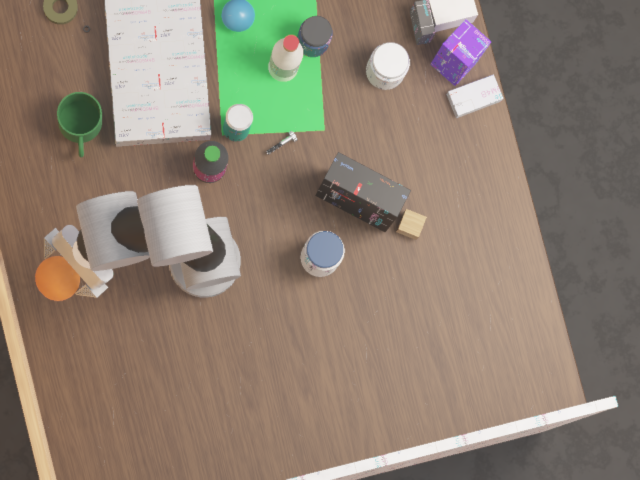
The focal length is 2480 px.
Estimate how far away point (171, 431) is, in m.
4.871
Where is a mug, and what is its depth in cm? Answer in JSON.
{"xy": [79, 118], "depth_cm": 493.5}
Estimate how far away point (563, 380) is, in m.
4.947
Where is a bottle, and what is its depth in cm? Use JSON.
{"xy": [285, 58], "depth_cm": 481.7}
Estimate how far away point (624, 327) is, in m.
5.598
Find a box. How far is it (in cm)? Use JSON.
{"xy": [460, 52], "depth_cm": 482.1}
